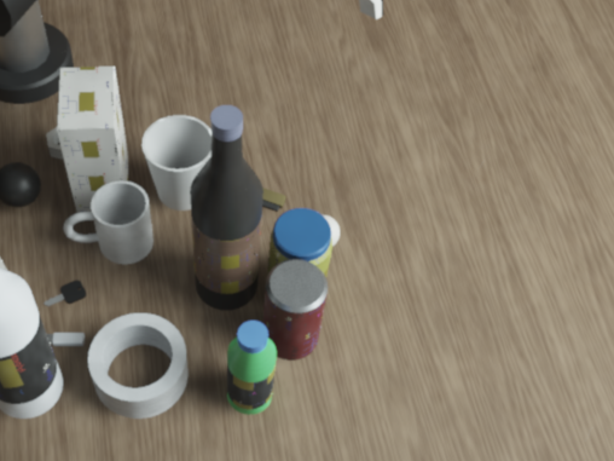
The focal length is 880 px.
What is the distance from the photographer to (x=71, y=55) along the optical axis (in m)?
1.232

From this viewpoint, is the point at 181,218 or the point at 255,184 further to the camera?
the point at 181,218

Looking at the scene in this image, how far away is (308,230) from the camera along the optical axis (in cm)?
97.3

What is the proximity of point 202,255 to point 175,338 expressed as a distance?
9.6 centimetres

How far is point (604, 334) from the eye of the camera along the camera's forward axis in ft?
3.496

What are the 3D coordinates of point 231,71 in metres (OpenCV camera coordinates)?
(-0.108, -0.227, 1.261)

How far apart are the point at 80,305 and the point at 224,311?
0.170 metres

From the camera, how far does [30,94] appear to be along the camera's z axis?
1.184 meters

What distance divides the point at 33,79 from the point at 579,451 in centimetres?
83.1

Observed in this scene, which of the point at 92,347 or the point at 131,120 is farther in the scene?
the point at 131,120

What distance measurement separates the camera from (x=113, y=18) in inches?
51.33

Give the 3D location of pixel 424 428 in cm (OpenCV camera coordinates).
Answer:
(13.1, 22.1, 98.0)

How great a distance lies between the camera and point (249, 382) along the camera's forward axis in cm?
90.2

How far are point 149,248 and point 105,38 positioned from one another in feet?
1.243

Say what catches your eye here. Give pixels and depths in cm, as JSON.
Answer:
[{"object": "mug", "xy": [117, 211], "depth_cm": 108.1}, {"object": "can", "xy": [294, 307], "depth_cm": 91.4}, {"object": "bottle", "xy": [226, 218], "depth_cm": 88.8}]

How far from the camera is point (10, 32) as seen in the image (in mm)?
1124

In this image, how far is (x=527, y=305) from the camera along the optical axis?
1.080m

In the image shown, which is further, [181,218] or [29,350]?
[181,218]
